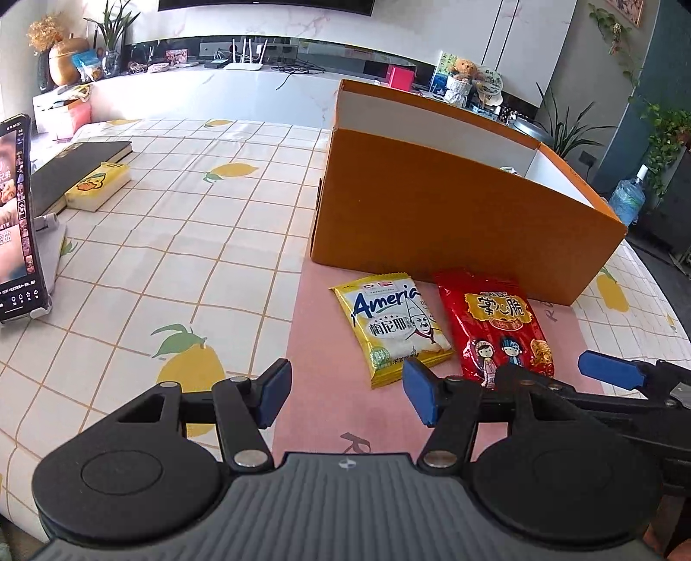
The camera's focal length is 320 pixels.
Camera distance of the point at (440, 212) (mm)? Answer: Close to 219 millimeters.
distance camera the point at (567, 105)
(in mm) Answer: I'd estimate 1486 millimeters.
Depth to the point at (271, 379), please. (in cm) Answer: That's 11.4 centimeters.
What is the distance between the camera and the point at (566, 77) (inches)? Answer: Its depth is about 53.4 inches.
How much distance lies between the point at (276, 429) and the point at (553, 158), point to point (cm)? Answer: It comes to 43.3 centimeters.
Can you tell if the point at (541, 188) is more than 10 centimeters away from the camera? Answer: Yep
